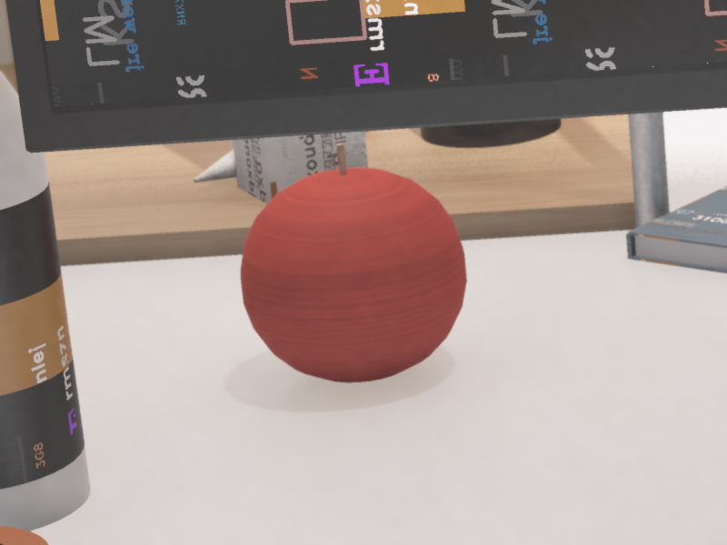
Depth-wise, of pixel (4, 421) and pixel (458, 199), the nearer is pixel (4, 421).
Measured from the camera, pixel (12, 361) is 0.760 metres away.
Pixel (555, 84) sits 0.647 metres from the camera.
